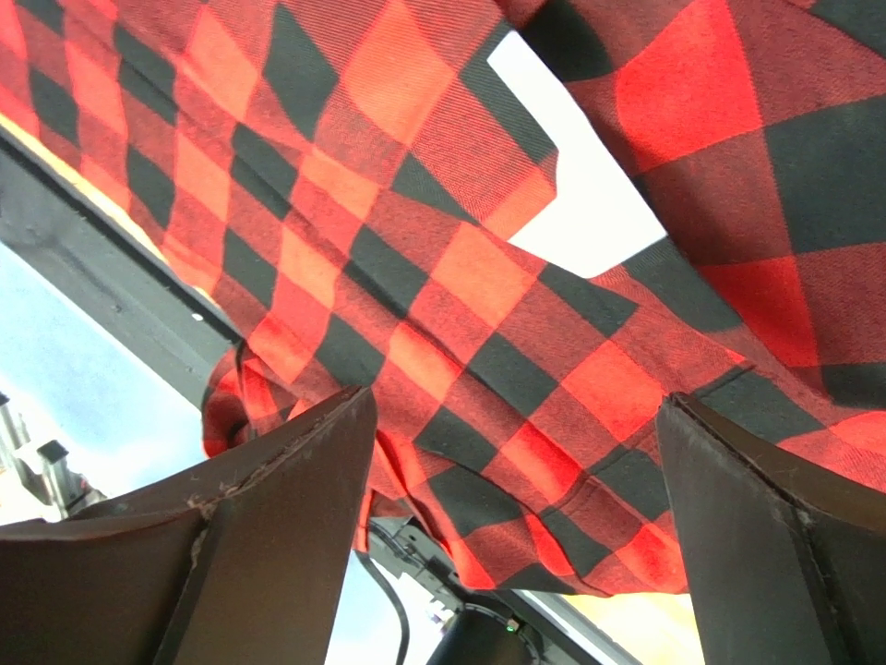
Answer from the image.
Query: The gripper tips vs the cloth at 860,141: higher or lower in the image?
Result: The gripper tips are lower in the image.
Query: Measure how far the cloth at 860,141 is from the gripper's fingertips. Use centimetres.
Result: I estimate 11.6 centimetres.
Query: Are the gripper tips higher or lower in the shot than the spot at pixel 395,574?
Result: The gripper tips are higher in the shot.
